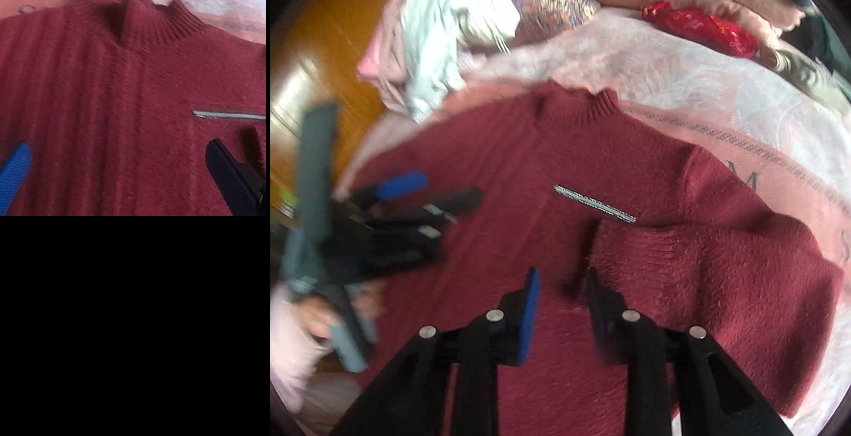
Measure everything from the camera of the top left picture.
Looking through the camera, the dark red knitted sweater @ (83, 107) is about 180 mm away.
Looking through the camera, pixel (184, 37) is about 225 mm away.
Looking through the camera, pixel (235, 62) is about 220 mm away.
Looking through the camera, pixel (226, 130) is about 189 mm away.
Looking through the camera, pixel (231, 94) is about 204 mm away.
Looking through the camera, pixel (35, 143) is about 161 mm away.
